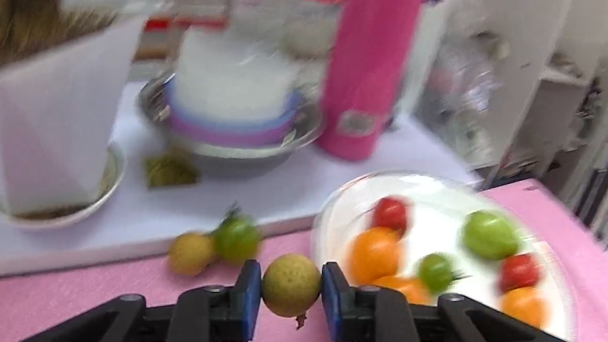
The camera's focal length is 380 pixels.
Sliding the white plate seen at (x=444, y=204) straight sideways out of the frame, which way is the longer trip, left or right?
left
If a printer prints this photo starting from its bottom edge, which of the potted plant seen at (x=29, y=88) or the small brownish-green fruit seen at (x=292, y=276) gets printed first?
the small brownish-green fruit
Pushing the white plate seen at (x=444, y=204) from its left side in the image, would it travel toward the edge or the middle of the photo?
the edge
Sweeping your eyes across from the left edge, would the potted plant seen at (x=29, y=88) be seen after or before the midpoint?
before
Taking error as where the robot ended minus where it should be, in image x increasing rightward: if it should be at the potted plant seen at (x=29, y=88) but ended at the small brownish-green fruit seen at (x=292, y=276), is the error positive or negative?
positive
